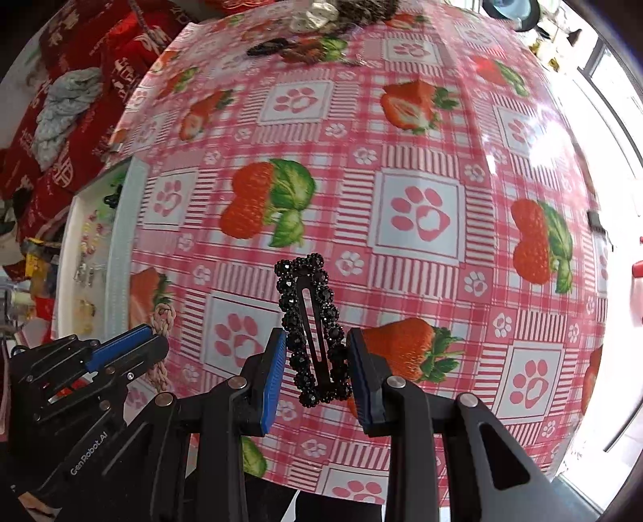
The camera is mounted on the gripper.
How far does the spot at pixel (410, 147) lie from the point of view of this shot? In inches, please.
It's roughly 7.2in from the lens.
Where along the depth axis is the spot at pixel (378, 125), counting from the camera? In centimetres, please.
About 19.2cm.
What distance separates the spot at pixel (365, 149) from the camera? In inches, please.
7.5in from the camera.
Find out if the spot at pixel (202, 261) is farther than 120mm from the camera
yes
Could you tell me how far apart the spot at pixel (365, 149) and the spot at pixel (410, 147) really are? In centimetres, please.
Roughly 4.0cm in a straight line.
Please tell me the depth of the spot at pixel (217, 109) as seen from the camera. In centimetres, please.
Close to 24.2cm.
